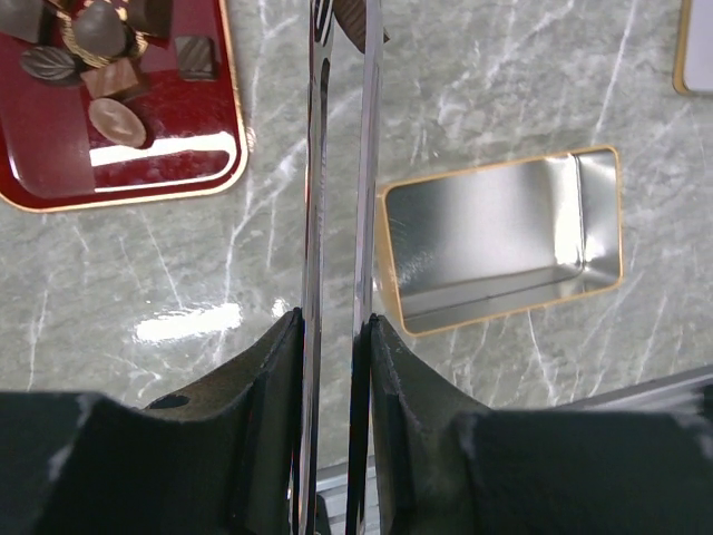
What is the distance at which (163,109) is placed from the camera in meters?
0.31

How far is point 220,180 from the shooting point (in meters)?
0.32

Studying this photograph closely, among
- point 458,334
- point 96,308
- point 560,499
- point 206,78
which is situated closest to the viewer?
point 560,499

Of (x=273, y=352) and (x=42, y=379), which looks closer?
(x=273, y=352)

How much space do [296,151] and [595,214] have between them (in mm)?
256

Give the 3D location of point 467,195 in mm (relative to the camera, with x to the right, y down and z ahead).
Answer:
(94, -62, 364)

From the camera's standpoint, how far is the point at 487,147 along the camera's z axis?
1.190 ft

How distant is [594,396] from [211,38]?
1.514ft

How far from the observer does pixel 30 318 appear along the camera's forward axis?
0.32 metres

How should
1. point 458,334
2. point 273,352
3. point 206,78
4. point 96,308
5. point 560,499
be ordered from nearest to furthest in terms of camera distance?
1. point 560,499
2. point 273,352
3. point 206,78
4. point 96,308
5. point 458,334

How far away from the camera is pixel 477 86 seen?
0.35 meters

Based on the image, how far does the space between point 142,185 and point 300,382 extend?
25.1 cm

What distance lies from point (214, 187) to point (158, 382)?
6.41 inches

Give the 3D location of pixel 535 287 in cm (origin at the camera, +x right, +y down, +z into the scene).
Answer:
(16.3, 1.5, 39.2)

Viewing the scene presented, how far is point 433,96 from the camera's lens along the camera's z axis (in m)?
0.35

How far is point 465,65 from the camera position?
0.35m

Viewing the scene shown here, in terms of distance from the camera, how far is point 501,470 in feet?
0.10

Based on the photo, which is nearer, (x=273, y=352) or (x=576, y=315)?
(x=273, y=352)

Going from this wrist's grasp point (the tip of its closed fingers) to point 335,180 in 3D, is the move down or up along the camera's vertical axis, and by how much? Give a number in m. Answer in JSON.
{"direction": "up", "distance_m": 0.089}

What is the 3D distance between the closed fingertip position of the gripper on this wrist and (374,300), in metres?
0.22

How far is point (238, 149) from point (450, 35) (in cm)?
18.8

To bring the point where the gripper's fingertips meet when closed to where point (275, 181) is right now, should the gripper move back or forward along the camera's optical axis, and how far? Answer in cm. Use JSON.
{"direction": "forward", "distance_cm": 18.6}

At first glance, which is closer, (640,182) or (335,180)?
(335,180)

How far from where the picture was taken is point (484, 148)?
36.2 cm

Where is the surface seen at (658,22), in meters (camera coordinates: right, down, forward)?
(0.262, -0.213, 0.372)

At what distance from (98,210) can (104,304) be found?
71mm

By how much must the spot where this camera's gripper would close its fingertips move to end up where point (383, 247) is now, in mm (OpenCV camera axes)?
(27, -34, 177)
